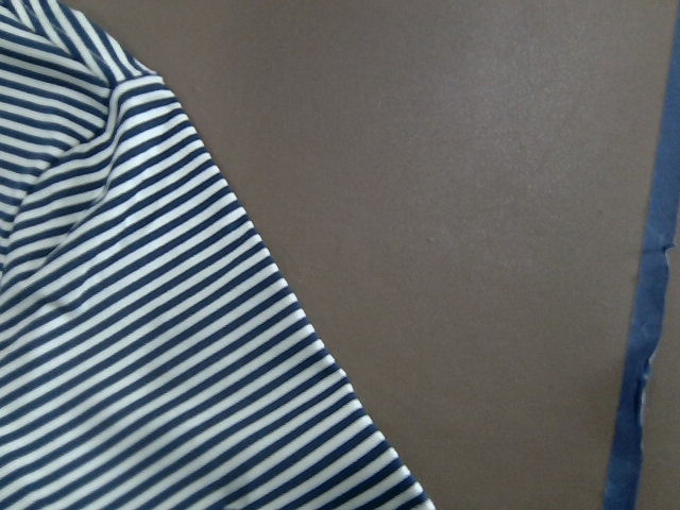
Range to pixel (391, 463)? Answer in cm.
16.1 centimetres
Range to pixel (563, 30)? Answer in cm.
18.5 centimetres
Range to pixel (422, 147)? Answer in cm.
18.1 centimetres
